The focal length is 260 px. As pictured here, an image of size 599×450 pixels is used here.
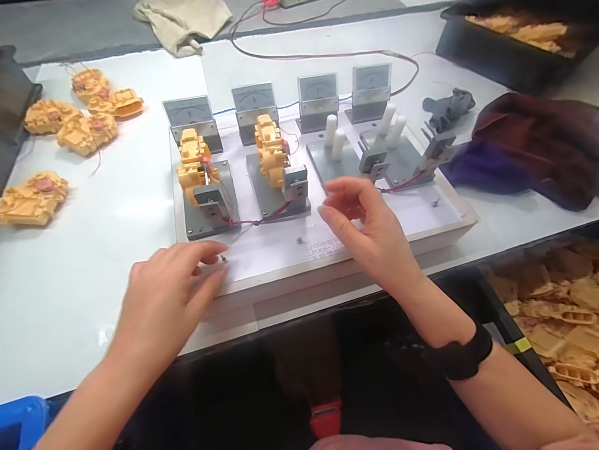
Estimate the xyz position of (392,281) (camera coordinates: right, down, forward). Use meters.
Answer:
(0.095, 0.057, 0.260)

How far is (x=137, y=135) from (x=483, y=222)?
2.241 feet

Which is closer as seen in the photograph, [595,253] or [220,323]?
[220,323]

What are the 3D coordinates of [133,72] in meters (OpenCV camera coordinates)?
(-0.408, -0.375, 0.628)

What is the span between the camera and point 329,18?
85.3 centimetres

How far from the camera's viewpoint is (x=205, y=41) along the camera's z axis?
0.72m

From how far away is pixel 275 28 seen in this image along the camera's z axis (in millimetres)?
813

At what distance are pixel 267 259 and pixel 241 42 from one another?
70.3 cm

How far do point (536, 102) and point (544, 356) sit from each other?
505 millimetres

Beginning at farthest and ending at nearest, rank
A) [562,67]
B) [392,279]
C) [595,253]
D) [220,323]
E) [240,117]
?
[595,253] → [562,67] → [240,117] → [220,323] → [392,279]

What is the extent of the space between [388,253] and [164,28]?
0.89 metres

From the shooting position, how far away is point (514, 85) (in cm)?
64.1

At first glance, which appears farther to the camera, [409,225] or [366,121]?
[366,121]

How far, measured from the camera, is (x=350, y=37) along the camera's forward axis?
0.73 metres

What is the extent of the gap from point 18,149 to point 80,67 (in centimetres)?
22.2

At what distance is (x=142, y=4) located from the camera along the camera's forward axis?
802mm

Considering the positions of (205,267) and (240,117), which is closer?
(205,267)

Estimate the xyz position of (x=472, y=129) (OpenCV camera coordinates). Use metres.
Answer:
(0.372, -0.206, 0.550)

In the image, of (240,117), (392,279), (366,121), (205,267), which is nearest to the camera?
(392,279)

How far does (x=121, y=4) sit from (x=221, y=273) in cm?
105.1

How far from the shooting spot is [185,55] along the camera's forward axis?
681 mm

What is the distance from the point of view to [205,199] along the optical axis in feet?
0.90

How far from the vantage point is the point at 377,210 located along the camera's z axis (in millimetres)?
264
